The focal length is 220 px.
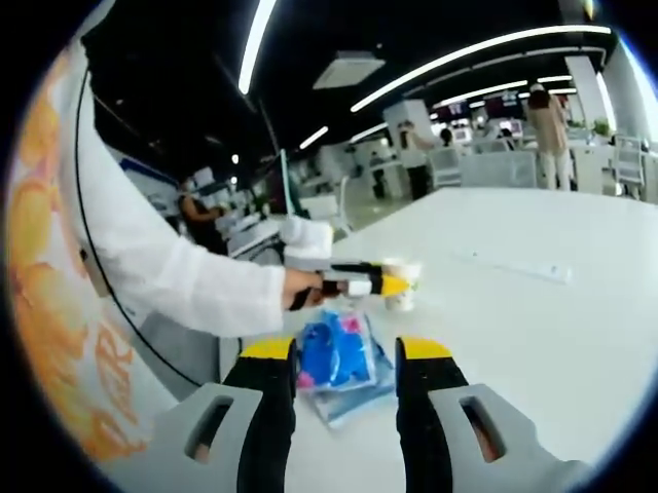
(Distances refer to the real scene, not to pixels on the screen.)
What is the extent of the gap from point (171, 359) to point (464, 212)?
933mm

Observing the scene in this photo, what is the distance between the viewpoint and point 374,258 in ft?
1.988

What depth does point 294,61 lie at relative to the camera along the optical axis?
2.294 m

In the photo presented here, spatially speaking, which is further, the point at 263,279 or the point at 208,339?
the point at 208,339

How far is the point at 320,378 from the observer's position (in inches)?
9.35

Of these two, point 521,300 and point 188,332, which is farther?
point 188,332

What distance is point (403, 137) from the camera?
3.131 meters

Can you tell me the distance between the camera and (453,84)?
11.692 ft

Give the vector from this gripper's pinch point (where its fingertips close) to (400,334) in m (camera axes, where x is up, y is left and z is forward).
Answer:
(-0.095, -0.085, 0.189)

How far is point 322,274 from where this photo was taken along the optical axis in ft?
0.946

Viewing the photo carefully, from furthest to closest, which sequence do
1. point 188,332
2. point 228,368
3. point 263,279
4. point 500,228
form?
point 500,228 → point 188,332 → point 228,368 → point 263,279

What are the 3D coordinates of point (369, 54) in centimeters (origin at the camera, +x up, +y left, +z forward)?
(278.3, -43.7, 236.3)

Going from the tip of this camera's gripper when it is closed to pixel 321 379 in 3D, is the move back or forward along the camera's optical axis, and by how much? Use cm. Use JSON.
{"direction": "forward", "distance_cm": 10.8}

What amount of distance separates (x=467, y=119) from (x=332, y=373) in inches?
149.45

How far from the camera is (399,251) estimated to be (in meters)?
0.590

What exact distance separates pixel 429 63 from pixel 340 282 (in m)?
4.474

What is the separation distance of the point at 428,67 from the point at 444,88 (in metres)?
1.137

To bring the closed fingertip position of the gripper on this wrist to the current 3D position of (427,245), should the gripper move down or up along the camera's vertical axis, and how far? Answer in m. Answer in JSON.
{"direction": "up", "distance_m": 0.040}

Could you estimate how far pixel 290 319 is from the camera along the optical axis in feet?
1.482

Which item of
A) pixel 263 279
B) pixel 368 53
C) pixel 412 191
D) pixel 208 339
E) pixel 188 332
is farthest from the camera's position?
pixel 412 191

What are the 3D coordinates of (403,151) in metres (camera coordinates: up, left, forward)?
(1.435, -1.018, 3.212)

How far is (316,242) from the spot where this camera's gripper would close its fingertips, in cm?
17.0

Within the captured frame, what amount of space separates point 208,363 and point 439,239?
2.187 ft

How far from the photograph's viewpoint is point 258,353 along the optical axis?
0.259 feet

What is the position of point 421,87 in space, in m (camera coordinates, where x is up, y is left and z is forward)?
(3.505, -1.848, 3.852)

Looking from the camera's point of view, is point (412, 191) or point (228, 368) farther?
point (412, 191)

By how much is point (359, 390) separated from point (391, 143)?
498.3 cm
